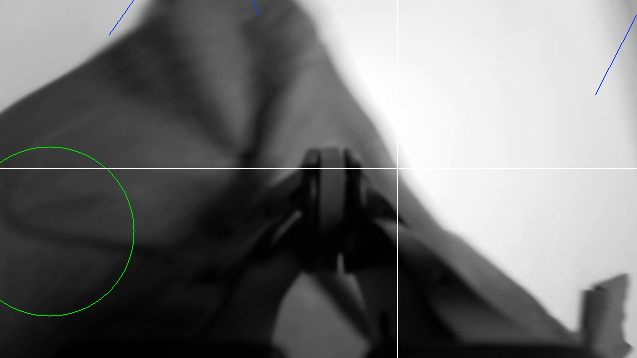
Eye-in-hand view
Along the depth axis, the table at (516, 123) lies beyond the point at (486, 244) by 42 millimeters.
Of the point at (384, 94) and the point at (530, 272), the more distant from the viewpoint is the point at (530, 272).
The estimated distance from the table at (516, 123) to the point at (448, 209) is 131 millimeters.
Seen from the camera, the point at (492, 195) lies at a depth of 243 millimeters.
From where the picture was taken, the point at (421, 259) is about 68 millimeters away.
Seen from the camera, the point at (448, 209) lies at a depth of 213 millimeters.
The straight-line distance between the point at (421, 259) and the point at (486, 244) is 198 millimeters.
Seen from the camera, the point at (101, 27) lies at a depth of 124 millimeters.
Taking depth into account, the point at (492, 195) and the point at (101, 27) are 274 millimeters apart.
